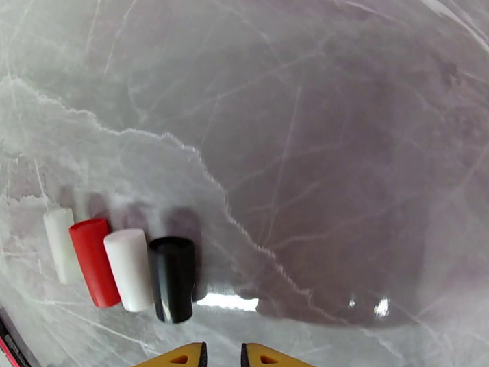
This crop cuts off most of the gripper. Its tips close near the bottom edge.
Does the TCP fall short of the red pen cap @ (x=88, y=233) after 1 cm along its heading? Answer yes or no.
Yes
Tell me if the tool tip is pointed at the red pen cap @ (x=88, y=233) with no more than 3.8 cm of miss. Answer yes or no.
No
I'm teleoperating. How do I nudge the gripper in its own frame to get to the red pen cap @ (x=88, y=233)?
Left: 5.7 cm; up: 2.6 cm; forward: 3.5 cm
